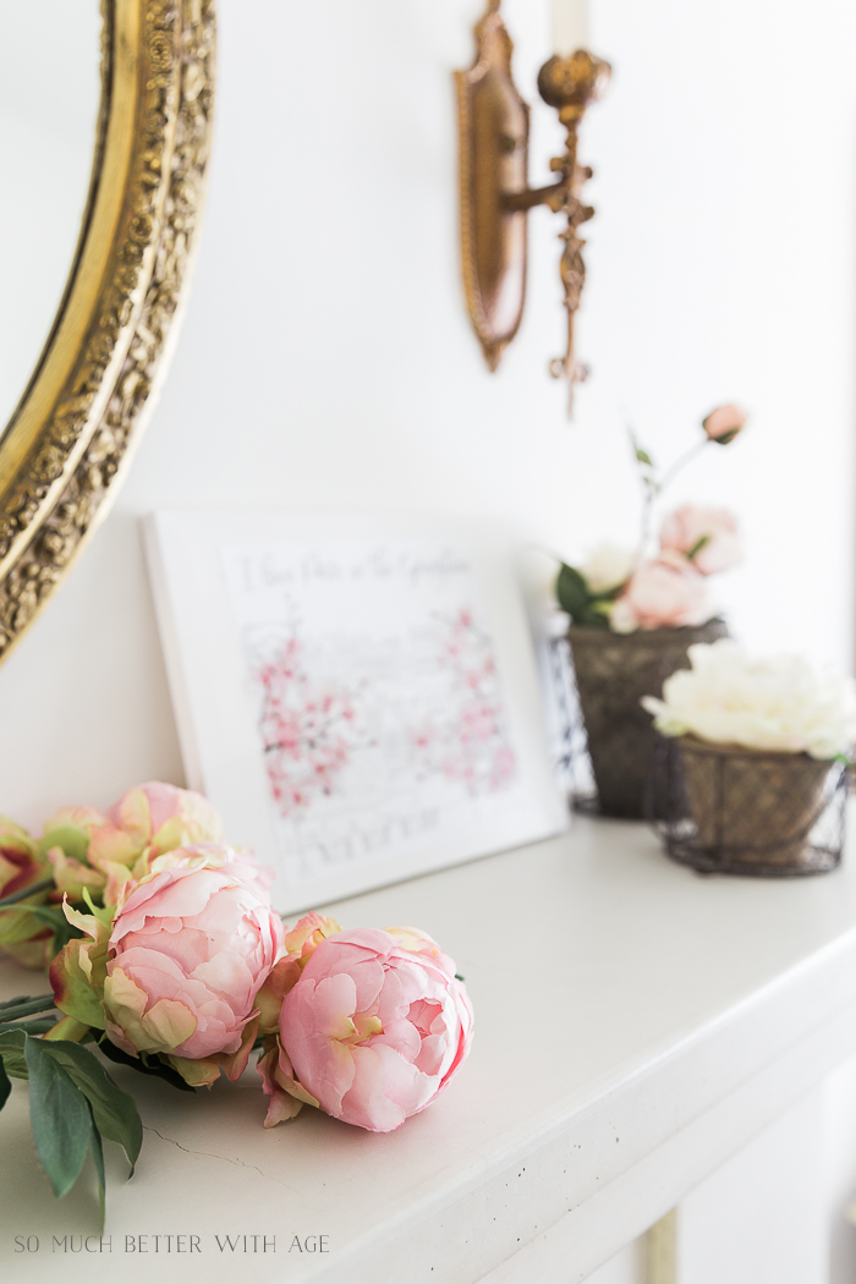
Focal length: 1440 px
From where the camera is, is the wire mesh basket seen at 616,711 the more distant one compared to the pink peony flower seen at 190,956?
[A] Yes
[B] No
A
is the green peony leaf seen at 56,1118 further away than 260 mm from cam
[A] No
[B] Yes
B
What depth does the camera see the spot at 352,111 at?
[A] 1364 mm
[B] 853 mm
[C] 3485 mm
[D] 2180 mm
B
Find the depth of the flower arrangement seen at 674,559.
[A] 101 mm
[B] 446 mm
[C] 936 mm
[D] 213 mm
C
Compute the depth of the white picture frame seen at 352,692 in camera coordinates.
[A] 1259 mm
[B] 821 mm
B
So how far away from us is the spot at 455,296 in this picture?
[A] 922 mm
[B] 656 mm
A
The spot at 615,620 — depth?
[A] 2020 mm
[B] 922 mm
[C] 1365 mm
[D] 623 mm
B
